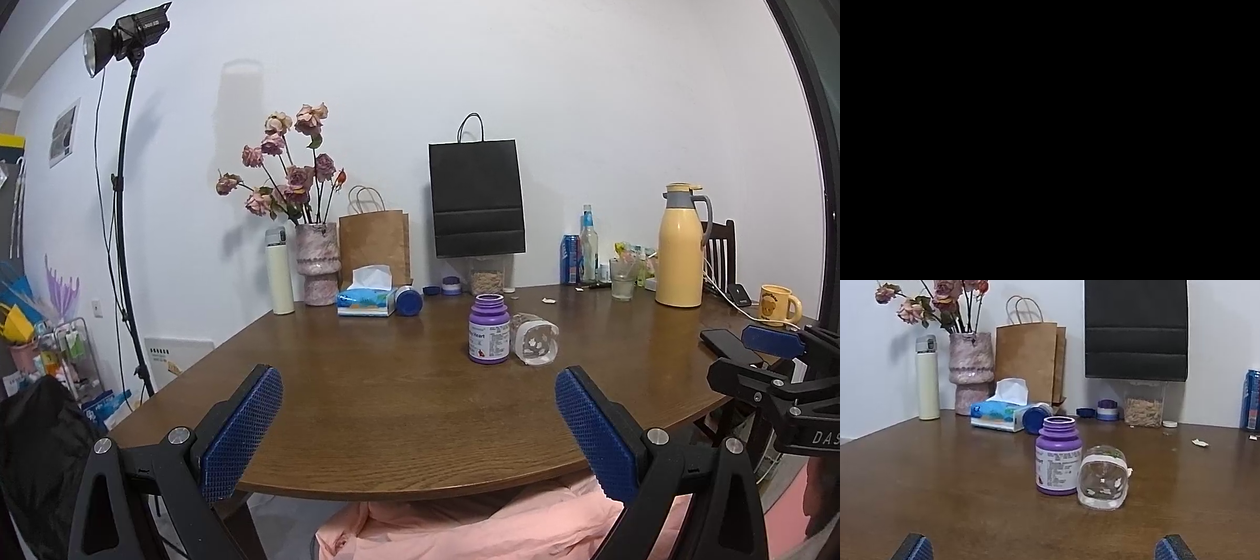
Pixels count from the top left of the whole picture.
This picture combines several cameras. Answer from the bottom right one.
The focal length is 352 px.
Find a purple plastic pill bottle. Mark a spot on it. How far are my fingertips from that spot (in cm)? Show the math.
Where the fingertips would meet: pixel (1046, 539), depth: about 12.9 cm
Purple plastic pill bottle: pixel (1058, 456), depth: about 46.1 cm
Ahead = object depth - fingertip depth = 46.1 - 12.9 = 33.2 cm
Right of the fingertips: about 1.8 cm
Down from the fingertips: about -1.7 cm
Total distance = sqrt(ahead^2 + right^2 + down^2) = sqrt(33.2^2 + 1.8^2 + (-1.7)^2) = 33.3 cm
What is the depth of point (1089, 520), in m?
0.41
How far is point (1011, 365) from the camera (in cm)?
96.6
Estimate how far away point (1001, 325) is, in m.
1.01
